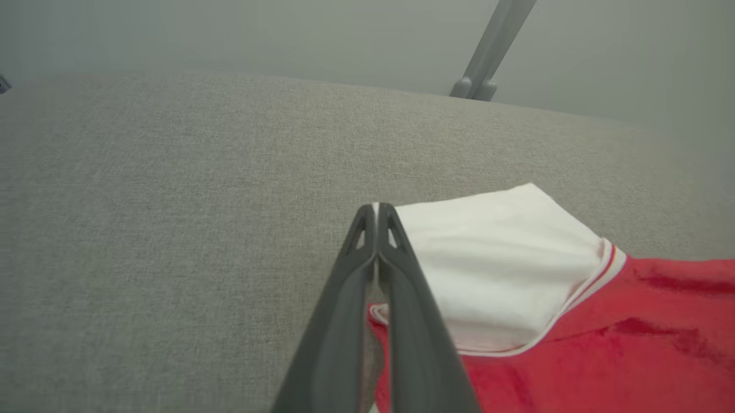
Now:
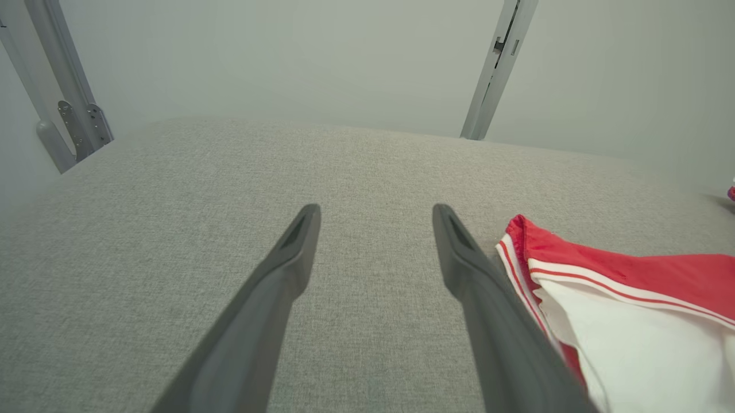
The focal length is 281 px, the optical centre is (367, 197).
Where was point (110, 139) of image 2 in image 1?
[4, 82]
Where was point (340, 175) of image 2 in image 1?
[322, 213]
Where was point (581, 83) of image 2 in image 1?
[620, 17]
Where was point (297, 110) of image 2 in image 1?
[252, 39]
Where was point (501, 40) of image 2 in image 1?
out of view
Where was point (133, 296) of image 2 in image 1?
out of view
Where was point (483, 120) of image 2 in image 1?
[494, 58]
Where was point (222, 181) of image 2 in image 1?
[121, 246]
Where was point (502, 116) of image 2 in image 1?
[518, 54]
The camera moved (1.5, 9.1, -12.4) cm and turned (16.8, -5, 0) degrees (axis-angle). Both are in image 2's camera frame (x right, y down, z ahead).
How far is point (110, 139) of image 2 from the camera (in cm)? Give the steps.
In image 1: (4, 82)
Lens distortion: too large to triangulate
Depth ≈ 72.7 cm
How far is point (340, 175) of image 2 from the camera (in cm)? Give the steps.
In image 1: (322, 213)
Lens distortion: small
Corrected for the turn = (322, 213) rotated by (-16.8, 5, 0) degrees = (345, 299)
Parallax in y = 299 − 175 = 124 px
Pixels from centre = 299 − 197 = 102 px
Depth = (focal length × move down − pixels from centre × move ahead) ÷ parallax = (281 × 9.1 − 102 × (-12.4)) ÷ 124 = (2557.1 − (-1264.8)) ÷ 124 = 3821.9 ÷ 124 = 30.8 cm
